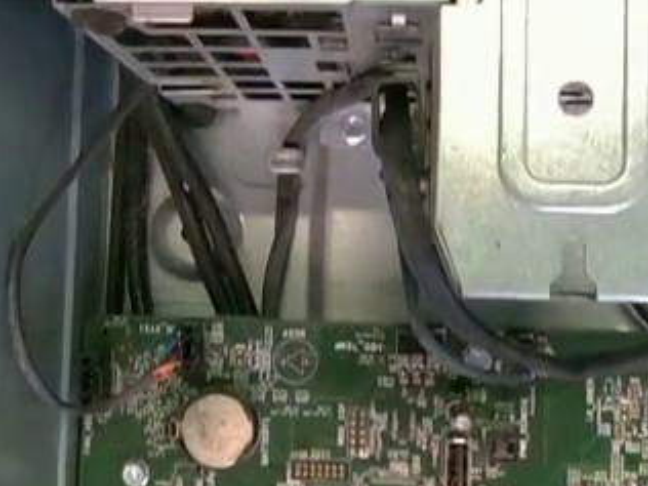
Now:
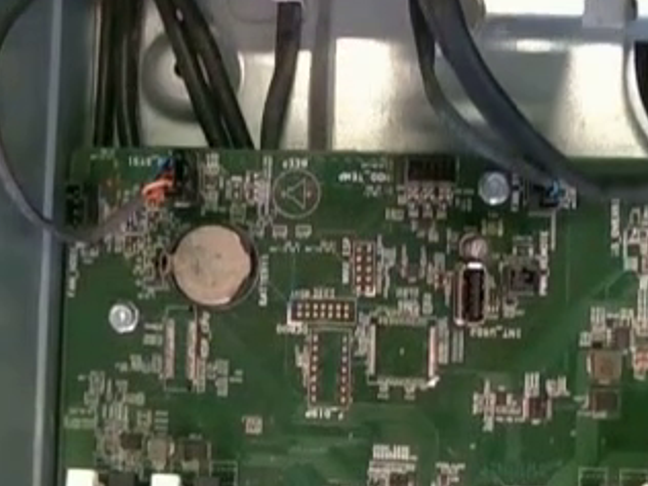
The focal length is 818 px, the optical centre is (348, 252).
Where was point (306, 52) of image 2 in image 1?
[304, 215]
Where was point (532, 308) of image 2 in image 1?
[512, 470]
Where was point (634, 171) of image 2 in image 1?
[607, 347]
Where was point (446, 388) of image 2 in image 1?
out of view
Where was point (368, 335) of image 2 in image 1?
out of view
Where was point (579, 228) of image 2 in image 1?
[556, 395]
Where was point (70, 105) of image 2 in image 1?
[85, 274]
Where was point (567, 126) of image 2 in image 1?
hidden
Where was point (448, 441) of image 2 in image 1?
out of view
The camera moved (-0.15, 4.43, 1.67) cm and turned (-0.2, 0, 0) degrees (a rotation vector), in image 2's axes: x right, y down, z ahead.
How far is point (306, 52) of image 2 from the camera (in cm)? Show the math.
Match in image 1: (304, 215)
Lens distortion: small
Without the rotation = (304, 215) rotated by (0.2, 0, 0) degrees = (304, 212)
Parallax in y = 212 − 52 = 160 px
Pixels from centre = 212 − 252 = -40 px
Depth = (focal length × move down − pixels from centre × move ahead) / parallax = (818 × 4.43 − (-40) × 1.67) / 160 = (3623.74 − (-66.8)) / 160 = 3690.54 / 160 = 23.1 cm
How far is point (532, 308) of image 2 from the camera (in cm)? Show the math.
Match in image 1: (512, 470)
Lens distortion: small
Without the rotation = (512, 470) rotated by (0.2, 0, 0) degrees = (512, 467)
Parallax in y = 467 − 308 = 159 px
Pixels from centre = 467 − 252 = 215 px
Depth = (focal length × move down − pixels from centre × move ahead) / parallax = (818 × 4.43 − 215 × 1.67) / 159 = (3623.74 − 359.05) / 159 = 3264.69 / 159 = 20.5 cm
